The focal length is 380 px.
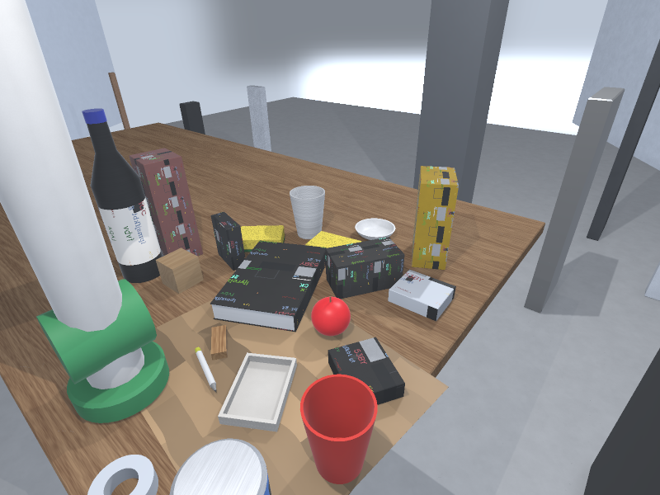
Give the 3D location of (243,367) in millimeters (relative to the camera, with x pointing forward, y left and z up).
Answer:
(516, 116, -162)

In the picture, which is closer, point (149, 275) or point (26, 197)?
point (26, 197)

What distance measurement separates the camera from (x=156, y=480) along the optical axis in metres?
0.396

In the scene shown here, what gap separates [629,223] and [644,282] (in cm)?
69.2

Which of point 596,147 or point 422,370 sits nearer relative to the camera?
point 422,370

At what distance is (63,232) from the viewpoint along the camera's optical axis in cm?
34.8

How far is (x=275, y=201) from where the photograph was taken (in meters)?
1.021

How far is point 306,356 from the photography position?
21.60 inches

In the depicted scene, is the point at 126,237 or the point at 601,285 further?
the point at 601,285

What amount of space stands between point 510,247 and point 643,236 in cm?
200.1

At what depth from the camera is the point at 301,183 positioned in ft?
3.708

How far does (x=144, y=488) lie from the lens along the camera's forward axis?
0.379 metres

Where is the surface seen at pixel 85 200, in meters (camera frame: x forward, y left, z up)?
(0.360, 0.230, 0.044)

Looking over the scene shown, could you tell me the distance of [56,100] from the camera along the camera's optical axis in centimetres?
31.7

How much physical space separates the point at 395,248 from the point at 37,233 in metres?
0.499

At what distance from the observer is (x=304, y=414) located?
0.374 m

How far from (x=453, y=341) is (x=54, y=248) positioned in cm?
50.6
